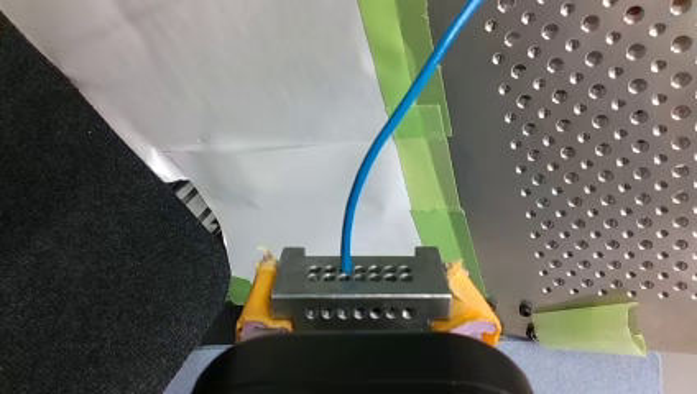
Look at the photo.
How much farther away does pixel 170,286 sit than the silvery metal table @ 594,164 in inches? Use a full sentence.
The depth of pixel 170,286 exceeds that of the silvery metal table @ 594,164 by 9 inches.

How far is pixel 331,110 away from pixel 385,87 in inches? Use a full sentence.
The actual distance between pixel 331,110 and pixel 385,87 is close to 2 inches.

Find the distance between pixel 567,360 and the camera. I need it in inches. Tell me briefly.
The z-distance from the camera to pixel 567,360 is 18 inches.

depth from camera for pixel 390,215
I need it in inches. Tell me briefly.
The distance from the camera to pixel 390,215 is 16 inches.

What's the camera depth reading for pixel 385,87 in inches? Use a full sentence.
Relative to the camera, pixel 385,87 sits at a depth of 13 inches.

Work out how far pixel 515,335 is from the camera's viewpoint. I need it in inches. Tell me briefly.
The photo places pixel 515,335 at a depth of 18 inches.

